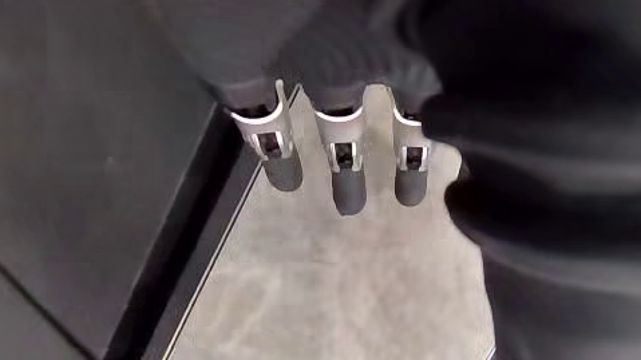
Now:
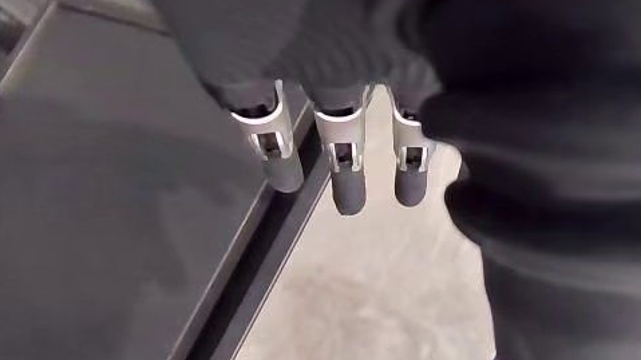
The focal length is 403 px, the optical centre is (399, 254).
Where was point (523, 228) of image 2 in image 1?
on the gripper
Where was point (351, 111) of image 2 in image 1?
on the gripper
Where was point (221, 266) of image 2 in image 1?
out of view
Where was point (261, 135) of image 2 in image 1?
on the gripper
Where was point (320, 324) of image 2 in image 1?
hidden
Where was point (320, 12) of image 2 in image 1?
on the gripper
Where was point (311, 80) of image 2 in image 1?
on the gripper
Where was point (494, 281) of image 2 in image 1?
on the gripper
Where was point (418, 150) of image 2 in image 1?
on the gripper
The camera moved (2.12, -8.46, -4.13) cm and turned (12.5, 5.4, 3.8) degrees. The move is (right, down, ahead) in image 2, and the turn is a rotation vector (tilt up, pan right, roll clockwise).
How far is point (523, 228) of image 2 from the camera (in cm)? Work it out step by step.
In image 1: it moves with the camera, so can't triangulate
Estimated depth ≈ 5.8 cm
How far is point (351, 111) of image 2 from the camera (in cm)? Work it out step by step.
In image 1: it moves with the camera, so can't triangulate
Estimated depth ≈ 12.2 cm
